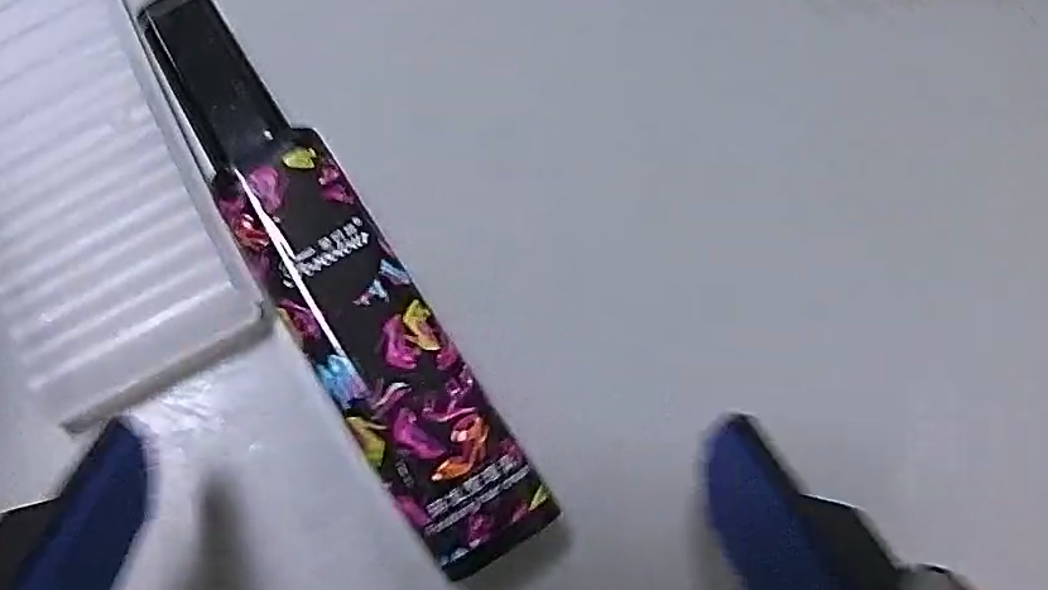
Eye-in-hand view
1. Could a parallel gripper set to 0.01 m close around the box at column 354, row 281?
no
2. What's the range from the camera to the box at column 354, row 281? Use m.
0.128 m
